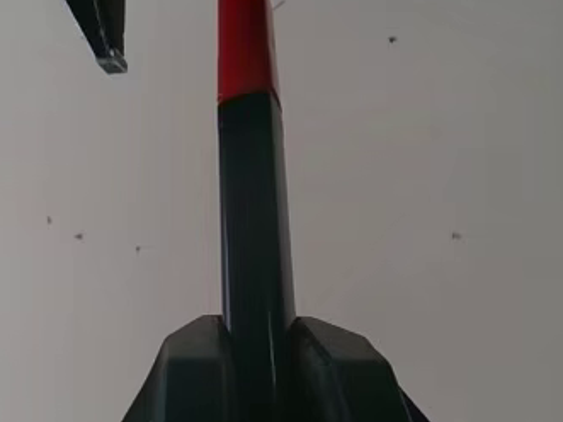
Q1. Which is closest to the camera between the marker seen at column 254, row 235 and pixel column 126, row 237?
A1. the marker seen at column 254, row 235

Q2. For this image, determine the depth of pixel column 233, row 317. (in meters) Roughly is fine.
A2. roughly 0.09 metres

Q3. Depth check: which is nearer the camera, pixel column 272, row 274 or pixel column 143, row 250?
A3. pixel column 272, row 274

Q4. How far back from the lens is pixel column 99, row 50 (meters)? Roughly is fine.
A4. roughly 0.11 metres

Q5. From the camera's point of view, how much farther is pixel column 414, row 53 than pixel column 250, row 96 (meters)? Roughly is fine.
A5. roughly 0.09 metres

